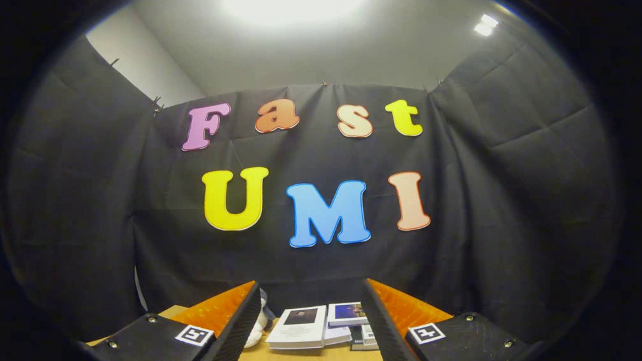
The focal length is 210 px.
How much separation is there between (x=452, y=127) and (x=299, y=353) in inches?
52.67

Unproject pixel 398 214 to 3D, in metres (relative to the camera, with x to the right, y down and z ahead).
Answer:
(0.367, 0.175, 0.919)

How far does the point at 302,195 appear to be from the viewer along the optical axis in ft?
3.081

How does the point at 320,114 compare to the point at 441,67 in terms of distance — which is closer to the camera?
the point at 320,114

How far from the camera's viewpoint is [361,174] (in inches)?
38.62

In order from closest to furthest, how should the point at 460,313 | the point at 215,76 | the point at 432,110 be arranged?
the point at 460,313 < the point at 432,110 < the point at 215,76

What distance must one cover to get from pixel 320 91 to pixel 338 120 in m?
0.289

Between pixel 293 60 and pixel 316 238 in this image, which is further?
pixel 293 60

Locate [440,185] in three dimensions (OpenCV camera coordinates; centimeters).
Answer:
(60.6, 1.2, 94.1)

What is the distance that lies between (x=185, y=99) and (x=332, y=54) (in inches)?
79.82

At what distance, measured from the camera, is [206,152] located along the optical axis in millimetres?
1005

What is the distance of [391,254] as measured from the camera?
85.3cm

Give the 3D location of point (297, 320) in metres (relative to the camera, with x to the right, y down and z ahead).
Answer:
(-0.075, 0.530, 0.540)

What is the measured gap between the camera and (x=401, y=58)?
80.08 inches

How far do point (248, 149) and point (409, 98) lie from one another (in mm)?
1036

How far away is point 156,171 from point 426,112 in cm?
163.2

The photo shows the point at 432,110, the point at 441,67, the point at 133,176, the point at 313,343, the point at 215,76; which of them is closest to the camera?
the point at 313,343

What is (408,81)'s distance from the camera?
2.327 meters

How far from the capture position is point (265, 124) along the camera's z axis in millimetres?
1074

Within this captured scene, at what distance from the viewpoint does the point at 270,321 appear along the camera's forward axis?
59.9 cm

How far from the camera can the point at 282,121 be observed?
3.550ft

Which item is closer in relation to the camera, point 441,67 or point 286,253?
point 286,253

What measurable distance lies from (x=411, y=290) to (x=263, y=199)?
2.837 ft
